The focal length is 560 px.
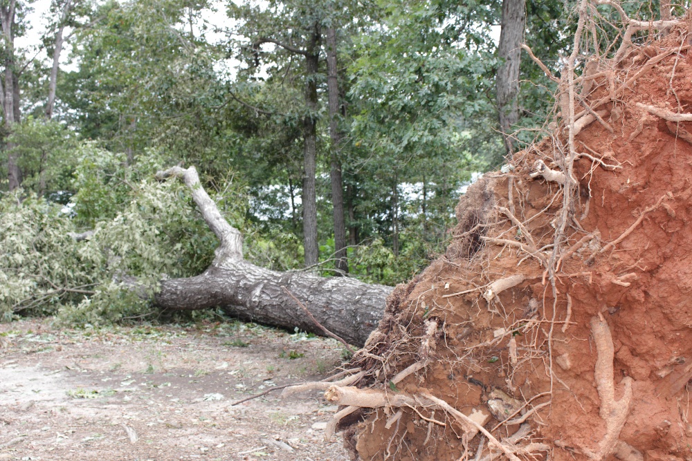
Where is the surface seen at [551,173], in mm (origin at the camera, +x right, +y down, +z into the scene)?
(1098, -303, 2996)

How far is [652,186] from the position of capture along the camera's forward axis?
284cm

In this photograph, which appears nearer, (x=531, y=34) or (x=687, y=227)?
(x=687, y=227)

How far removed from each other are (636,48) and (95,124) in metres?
25.6

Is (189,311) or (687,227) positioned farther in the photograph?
(189,311)

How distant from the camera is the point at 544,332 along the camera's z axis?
2.86 m

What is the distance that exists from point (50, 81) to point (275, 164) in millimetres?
13919

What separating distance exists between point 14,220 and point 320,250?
9.62 metres

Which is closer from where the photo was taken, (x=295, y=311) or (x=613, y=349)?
(x=613, y=349)

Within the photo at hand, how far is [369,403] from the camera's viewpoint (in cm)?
293

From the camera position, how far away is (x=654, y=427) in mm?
2807

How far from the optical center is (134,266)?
8453mm

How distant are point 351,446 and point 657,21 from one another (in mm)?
2920

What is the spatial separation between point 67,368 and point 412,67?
701 cm

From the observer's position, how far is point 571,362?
284cm

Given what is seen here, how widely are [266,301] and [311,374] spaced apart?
1.39 meters

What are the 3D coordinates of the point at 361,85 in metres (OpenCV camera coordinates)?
(0.29, -2.73, 10.55)

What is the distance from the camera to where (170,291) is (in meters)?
8.33

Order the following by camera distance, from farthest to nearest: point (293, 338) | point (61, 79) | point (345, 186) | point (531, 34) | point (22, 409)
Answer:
point (61, 79) > point (345, 186) > point (531, 34) > point (293, 338) > point (22, 409)

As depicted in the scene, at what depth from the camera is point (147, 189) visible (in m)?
8.64

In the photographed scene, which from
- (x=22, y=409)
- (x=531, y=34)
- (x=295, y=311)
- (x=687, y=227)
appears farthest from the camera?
(x=531, y=34)

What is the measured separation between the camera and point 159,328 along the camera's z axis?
8367 millimetres

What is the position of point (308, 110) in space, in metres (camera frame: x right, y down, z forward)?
(-0.89, -2.89, 13.58)
